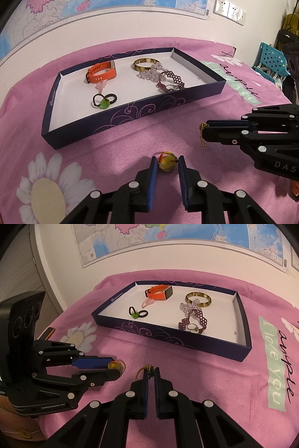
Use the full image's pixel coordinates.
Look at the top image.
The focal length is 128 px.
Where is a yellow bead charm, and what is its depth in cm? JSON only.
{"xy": [165, 165], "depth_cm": 12.0}
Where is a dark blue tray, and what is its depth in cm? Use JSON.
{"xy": [116, 124], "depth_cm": 15.1}
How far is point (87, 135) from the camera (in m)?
0.134
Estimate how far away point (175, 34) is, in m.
0.358
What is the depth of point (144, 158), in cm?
13.1
